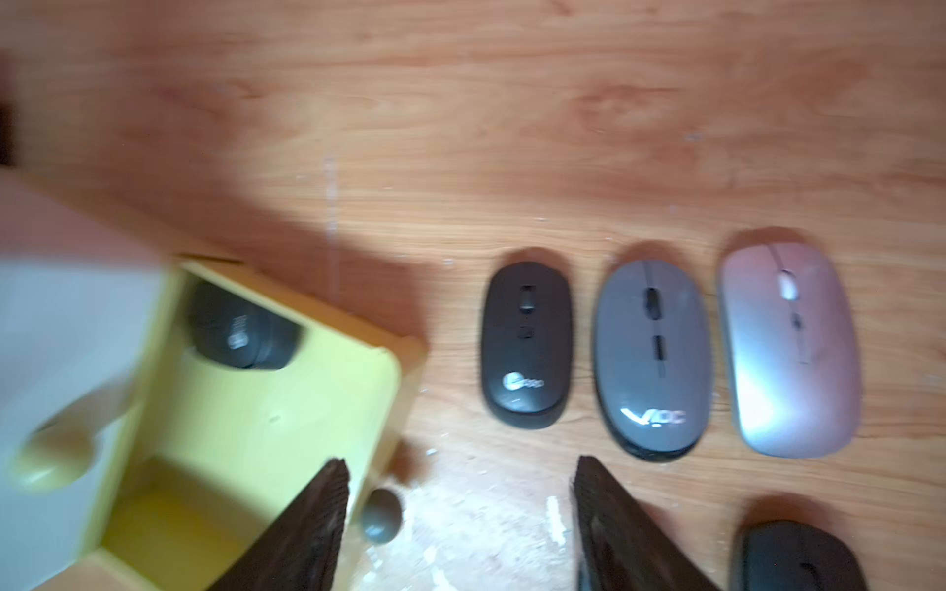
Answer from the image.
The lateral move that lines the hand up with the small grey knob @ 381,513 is 5.5 centimetres left.
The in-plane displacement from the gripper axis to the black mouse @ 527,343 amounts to 3.6 centimetres right and 2.7 centimetres down.
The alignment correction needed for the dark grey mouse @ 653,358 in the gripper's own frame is 10.3 centimetres right and 2.5 centimetres down.
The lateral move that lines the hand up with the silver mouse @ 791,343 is 17.1 centimetres right.
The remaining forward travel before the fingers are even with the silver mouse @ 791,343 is 8.3 centimetres.
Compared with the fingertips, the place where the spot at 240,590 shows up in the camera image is lower.
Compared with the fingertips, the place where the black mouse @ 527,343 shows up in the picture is higher.
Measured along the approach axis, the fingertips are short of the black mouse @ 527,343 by 10.2 centimetres.
